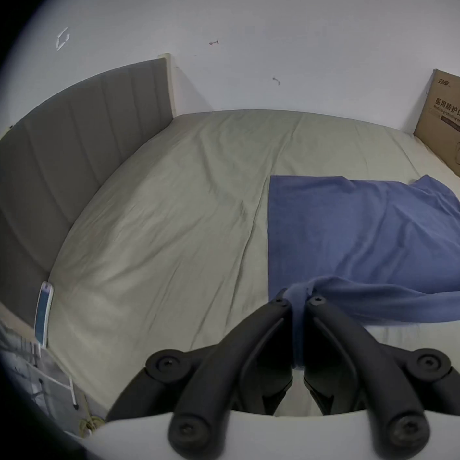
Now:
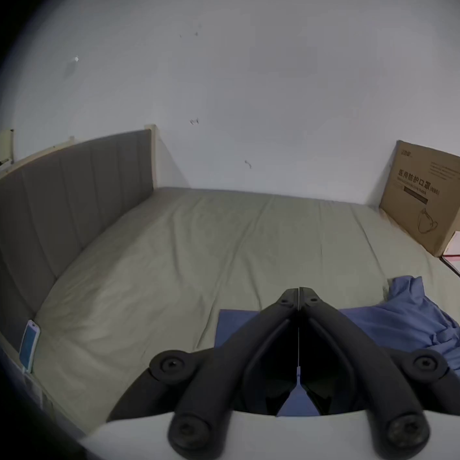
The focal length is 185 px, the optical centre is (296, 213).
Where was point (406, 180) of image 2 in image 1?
[443, 109]
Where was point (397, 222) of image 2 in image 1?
[433, 151]
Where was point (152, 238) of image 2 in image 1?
[178, 156]
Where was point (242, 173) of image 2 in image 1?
[271, 90]
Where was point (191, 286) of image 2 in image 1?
[228, 193]
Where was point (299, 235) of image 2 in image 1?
[340, 146]
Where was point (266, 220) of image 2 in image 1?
[302, 132]
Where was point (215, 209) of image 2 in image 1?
[245, 125]
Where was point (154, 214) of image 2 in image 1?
[177, 137]
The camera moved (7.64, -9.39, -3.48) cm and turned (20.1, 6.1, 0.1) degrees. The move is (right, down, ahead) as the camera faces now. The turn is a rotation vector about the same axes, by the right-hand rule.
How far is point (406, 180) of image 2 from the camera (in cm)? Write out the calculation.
Match in image 1: (443, 109)
Lens distortion: too large to triangulate
Estimated depth ~ 100.1 cm
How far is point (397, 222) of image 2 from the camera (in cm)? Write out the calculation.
Match in image 1: (433, 151)
Lens distortion: too large to triangulate
Estimated depth ~ 105.2 cm
